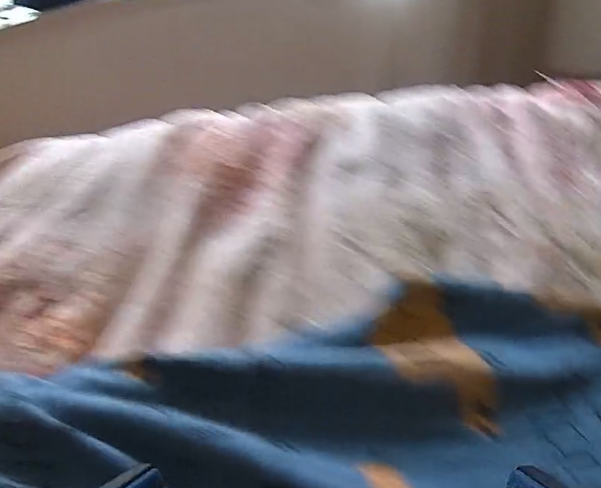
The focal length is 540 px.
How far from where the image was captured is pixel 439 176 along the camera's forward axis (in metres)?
0.335

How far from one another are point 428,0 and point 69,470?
61.21 inches

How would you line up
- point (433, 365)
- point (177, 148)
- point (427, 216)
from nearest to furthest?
point (433, 365) < point (427, 216) < point (177, 148)

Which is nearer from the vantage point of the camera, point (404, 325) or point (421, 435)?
point (421, 435)

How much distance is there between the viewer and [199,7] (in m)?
1.424

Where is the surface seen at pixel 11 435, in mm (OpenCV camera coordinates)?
(-110, 67, 175)

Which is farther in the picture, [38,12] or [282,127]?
[38,12]

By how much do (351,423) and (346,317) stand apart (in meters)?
0.056

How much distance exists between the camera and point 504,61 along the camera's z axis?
1551 mm

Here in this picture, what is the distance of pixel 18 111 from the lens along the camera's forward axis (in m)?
1.383

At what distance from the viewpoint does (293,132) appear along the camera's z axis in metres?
0.379

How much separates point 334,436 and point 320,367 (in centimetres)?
3.2

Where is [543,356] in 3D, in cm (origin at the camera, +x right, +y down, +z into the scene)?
(11.0, 4.8, 22.5)

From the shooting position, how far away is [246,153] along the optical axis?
0.358m

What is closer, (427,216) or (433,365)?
(433,365)

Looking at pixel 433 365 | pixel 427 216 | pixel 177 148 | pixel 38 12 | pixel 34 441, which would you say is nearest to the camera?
pixel 34 441

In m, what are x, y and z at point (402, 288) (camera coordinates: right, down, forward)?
(0.049, 0.021, 0.258)

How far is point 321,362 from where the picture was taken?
21.9cm

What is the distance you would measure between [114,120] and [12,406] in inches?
57.39

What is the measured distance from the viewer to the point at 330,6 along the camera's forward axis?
4.973 ft

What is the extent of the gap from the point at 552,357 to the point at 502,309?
0.033m

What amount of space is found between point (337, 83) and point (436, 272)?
1.468 metres

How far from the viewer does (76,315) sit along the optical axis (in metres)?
0.247
